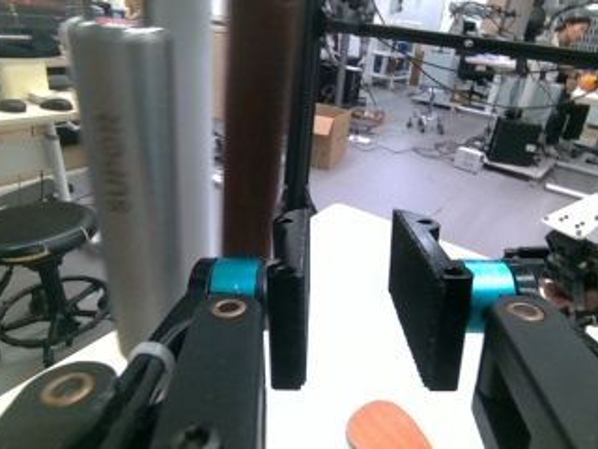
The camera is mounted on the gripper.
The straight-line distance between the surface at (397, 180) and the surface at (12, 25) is 224 cm.
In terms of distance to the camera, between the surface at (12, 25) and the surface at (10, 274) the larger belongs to the surface at (12, 25).
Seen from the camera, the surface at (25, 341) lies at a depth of 115 cm.
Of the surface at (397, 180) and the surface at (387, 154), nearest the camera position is the surface at (397, 180).
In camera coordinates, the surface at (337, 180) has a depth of 275 cm.
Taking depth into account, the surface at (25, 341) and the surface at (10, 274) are 20 cm apart.
